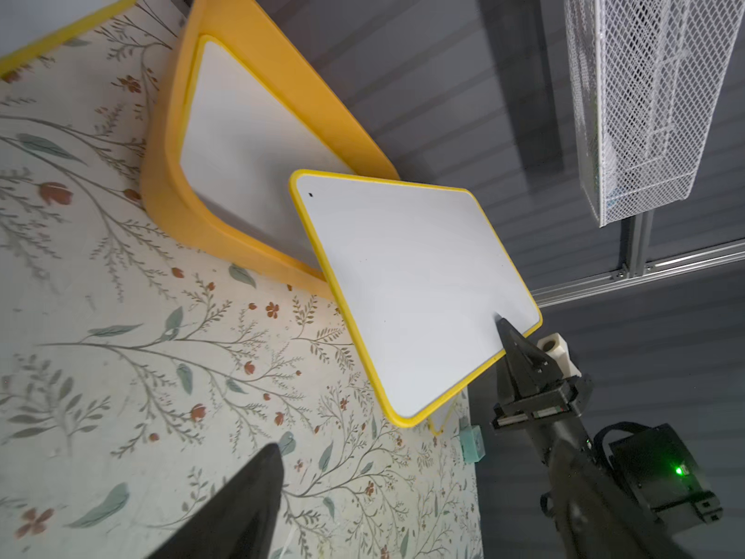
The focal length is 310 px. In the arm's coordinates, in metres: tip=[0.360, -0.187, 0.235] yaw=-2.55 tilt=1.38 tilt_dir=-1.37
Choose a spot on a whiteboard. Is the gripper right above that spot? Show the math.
Whiteboard: at (419, 270)
Going straight down, the gripper lands at: (66, 498)
Offset right in the picture ~ 0.110 m
Offset up in the picture ~ 0.171 m
Picture right, in the arm's axes = (cos(yaw), sin(yaw)) = (cos(-2.55), sin(-2.55)) = (-0.830, -0.558)
Picture up, in the arm's axes = (-sin(yaw), cos(yaw)) = (0.558, -0.830)
Move = offset right * picture right + offset up * picture up = 0.110 * (-0.830, -0.558) + 0.171 * (0.558, -0.830) = (0.004, -0.203) m
New position = tip + move = (0.360, -0.187) + (0.004, -0.203) = (0.364, -0.390) m
Length of the move = sqrt(0.004**2 + (-0.203)**2) = 0.203 m
Lined up (within 0.02 m)? 0.203 >= 0.02, so no
